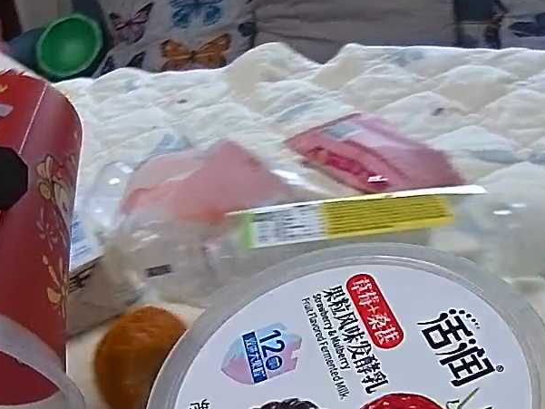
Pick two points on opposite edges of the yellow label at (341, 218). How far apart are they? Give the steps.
Actual size ≈ 11.1 cm
Endpoints: (231, 232), (459, 204)
Size in pixels = √((459 − 231)² + (232 − 204)²) = 230 px
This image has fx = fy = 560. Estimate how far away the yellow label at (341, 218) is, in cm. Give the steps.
Depth = focal length × actual size / size in pixels = 560 × 11.1 / 230 = 27.0 cm
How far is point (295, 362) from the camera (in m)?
0.119
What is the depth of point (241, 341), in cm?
12.6
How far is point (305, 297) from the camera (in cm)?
13.2
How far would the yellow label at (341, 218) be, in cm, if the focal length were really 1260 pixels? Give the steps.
Depth = focal length × actual size / size in pixels = 1260 × 11.1 / 230 = 60.8 cm
